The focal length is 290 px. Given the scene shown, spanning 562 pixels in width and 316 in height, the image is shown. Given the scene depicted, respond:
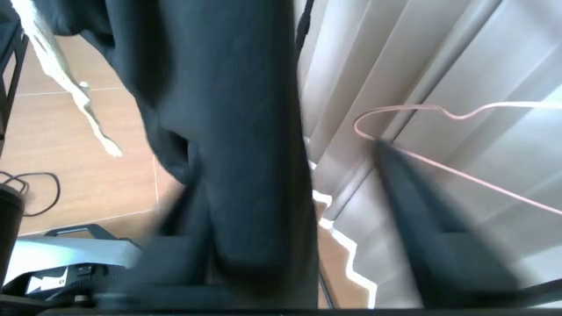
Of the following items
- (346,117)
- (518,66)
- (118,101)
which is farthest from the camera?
(118,101)

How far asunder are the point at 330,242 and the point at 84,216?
1051 millimetres

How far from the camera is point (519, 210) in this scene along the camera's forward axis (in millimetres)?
586

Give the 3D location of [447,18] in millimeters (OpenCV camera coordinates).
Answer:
(378, -312, 626)

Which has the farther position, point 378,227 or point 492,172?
point 378,227

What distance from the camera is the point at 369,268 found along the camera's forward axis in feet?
4.031

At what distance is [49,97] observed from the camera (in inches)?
57.41

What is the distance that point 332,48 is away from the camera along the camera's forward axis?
102.4 cm

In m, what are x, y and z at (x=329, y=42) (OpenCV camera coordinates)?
(0.185, -0.422, 1.028)

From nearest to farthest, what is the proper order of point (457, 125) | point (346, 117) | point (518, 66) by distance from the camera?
point (518, 66) → point (457, 125) → point (346, 117)

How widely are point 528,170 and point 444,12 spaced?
14.97 inches

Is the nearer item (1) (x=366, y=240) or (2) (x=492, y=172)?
(2) (x=492, y=172)

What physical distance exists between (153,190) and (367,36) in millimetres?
1072

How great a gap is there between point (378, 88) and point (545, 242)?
1.858ft

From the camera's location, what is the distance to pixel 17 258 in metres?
0.794

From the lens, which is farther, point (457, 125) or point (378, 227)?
point (378, 227)

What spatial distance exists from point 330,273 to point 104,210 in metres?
0.991

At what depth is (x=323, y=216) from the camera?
1.345 meters

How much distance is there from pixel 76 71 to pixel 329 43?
1474 mm

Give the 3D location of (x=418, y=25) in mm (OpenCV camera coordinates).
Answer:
(350, -334, 703)

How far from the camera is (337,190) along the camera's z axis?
1327 mm

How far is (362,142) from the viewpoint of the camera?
1.054 meters

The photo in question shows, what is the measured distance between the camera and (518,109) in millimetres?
537
